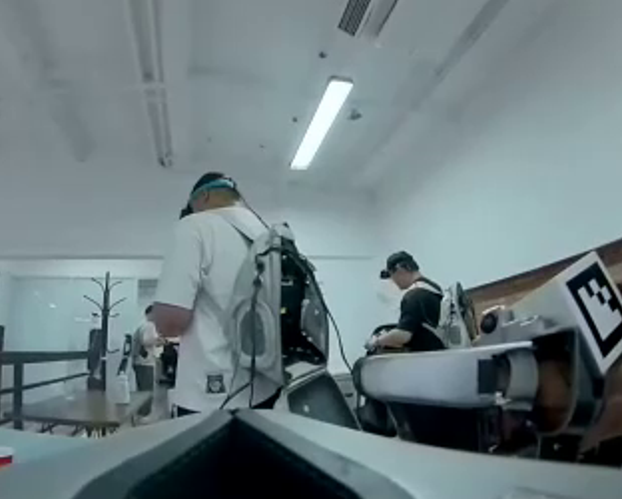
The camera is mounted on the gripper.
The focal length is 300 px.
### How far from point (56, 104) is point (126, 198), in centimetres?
138.9 cm

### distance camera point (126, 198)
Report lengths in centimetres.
324.8 cm

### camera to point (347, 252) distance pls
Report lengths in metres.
4.135 m

